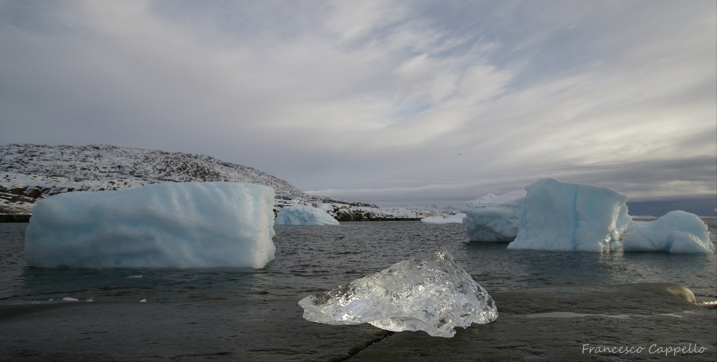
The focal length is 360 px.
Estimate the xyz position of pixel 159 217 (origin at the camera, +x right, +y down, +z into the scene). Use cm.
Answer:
(-487, 90, 890)

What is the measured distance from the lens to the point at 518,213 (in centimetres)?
1889

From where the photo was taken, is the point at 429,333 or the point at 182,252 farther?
the point at 182,252

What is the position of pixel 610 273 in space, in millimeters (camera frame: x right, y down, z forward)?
(6350, 2316, 9172)

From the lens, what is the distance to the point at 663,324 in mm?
3568

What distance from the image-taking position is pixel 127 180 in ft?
238

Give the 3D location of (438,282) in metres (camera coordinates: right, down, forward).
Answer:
(0.85, 1.07, 3.85)

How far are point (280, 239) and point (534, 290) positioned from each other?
18089mm

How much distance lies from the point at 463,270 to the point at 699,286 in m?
6.70

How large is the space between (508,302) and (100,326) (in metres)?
4.58

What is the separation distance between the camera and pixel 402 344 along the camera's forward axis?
9.39 ft

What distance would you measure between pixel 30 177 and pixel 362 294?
3103 inches

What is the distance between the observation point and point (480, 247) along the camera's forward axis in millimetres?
16891

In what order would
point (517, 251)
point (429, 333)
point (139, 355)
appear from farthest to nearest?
1. point (517, 251)
2. point (429, 333)
3. point (139, 355)

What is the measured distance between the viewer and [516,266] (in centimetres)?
1000

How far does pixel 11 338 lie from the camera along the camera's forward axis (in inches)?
123

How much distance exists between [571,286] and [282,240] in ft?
53.6

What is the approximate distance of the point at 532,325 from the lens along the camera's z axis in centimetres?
349

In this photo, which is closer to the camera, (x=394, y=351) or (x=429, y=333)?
(x=394, y=351)

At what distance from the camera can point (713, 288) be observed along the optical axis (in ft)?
23.4

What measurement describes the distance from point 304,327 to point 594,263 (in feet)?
35.6

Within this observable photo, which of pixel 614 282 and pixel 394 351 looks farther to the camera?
pixel 614 282

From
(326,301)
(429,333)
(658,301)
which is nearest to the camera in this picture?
(429,333)
